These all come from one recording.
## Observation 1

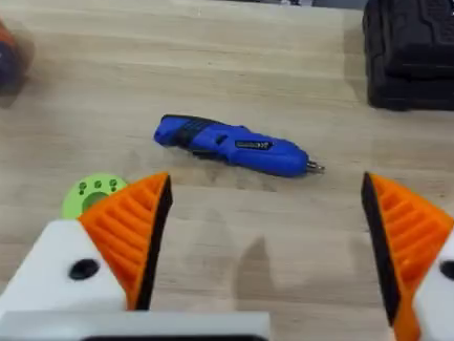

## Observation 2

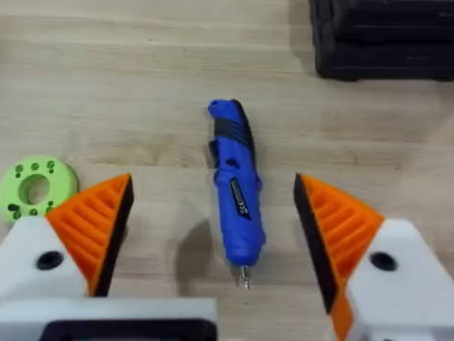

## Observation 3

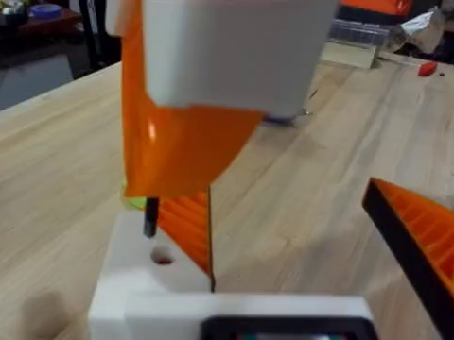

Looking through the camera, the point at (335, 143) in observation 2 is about 457 mm away.
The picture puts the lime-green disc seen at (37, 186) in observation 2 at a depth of 423 mm.
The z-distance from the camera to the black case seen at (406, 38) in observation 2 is 419 mm.
